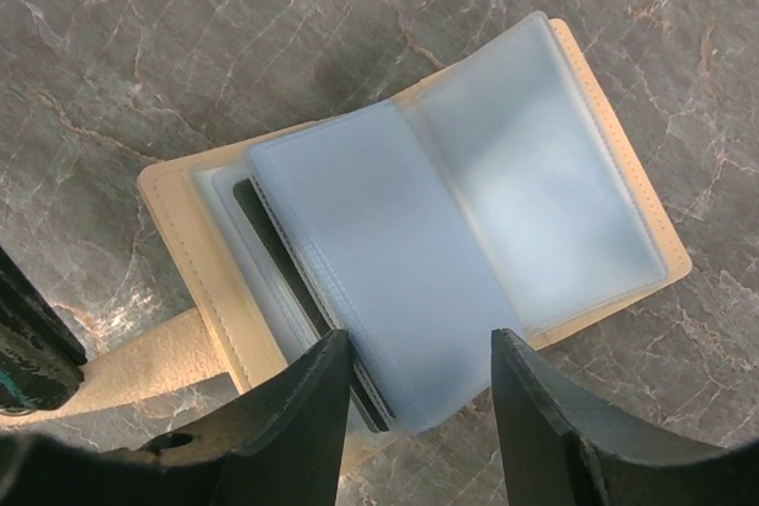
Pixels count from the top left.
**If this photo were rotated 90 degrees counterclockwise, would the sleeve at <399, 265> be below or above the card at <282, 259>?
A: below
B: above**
B

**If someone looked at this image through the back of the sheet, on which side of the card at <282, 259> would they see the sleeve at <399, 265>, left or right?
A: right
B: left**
B

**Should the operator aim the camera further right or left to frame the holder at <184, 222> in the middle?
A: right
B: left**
B

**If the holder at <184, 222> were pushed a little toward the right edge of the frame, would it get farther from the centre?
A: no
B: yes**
A

